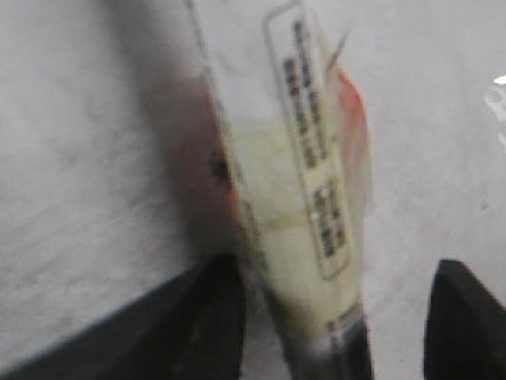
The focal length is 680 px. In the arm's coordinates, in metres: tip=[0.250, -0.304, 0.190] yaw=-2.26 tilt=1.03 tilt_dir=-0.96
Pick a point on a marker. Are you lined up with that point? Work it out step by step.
Marker: pixel (307, 280)
Spot straight below the gripper: (295, 331)
Error right in the picture ≈ -0.015 m
Error up in the picture ≈ -0.007 m, after correcting for the viewing angle (in raw pixels, the point is above the landing spot)
Picture right, in the arm's axes = (cos(yaw), sin(yaw)) = (cos(-2.26), sin(-2.26)) = (-0.636, -0.772)
Picture up, in the arm's axes = (-sin(yaw), cos(yaw)) = (0.772, -0.636)
Move = error right × picture right + error up × picture up = -0.015 × (-0.636, -0.772) + (-0.007) × (0.772, -0.636) = (0.004, 0.016) m
Goal = tip + move = (0.250, -0.304) + (0.004, 0.016) = (0.254, -0.288) m
Length of the move = √(0.004² + 0.016²) = 0.016 m
Lined up (within 0.02 m)? 0.016 < 0.02, so yes
